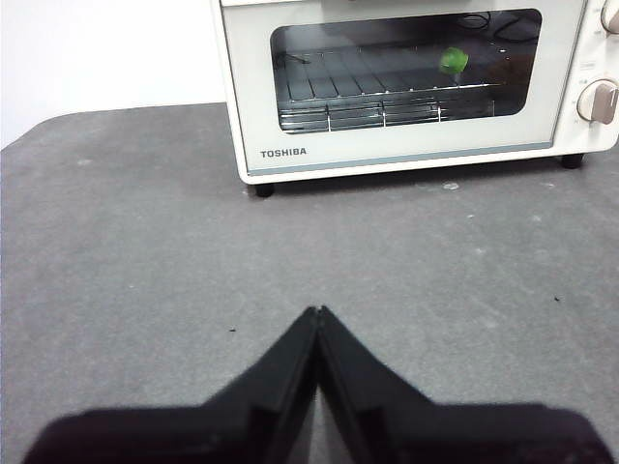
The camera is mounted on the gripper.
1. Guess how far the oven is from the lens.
Approx. 39.7 cm.
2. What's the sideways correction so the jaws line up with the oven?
Right by 15.2 cm.
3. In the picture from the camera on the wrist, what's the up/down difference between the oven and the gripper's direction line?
Up by 4.3 cm.
